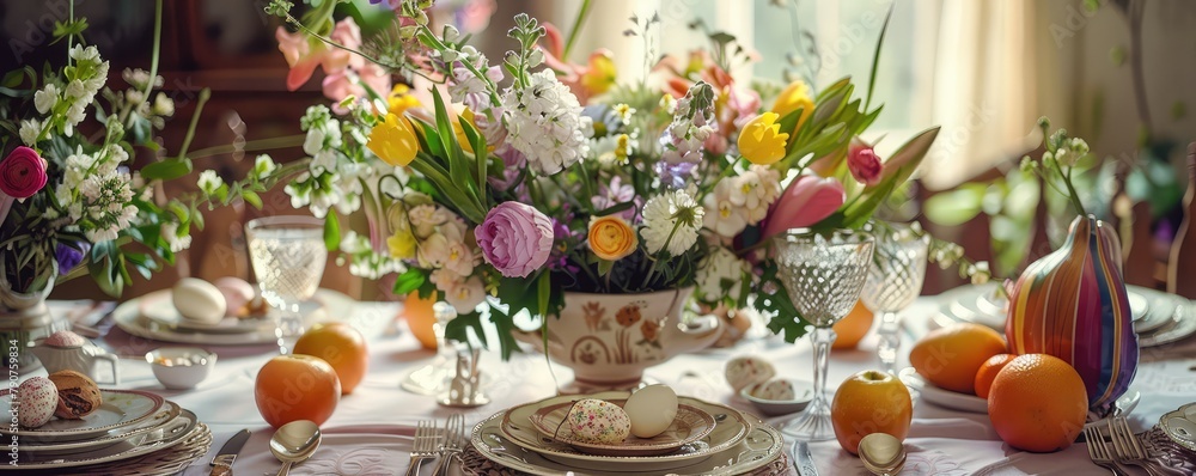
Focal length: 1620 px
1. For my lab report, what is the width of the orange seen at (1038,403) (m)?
Just about 0.080 m.
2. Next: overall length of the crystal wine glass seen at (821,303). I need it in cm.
About 17.4 cm.
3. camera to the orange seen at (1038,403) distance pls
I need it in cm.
Close to 127.0 cm.
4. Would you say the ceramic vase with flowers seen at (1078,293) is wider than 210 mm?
no
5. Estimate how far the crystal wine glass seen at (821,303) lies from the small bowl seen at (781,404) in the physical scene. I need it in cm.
The distance is about 11.0 cm.
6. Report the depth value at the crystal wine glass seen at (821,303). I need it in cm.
Close to 134.9 cm.
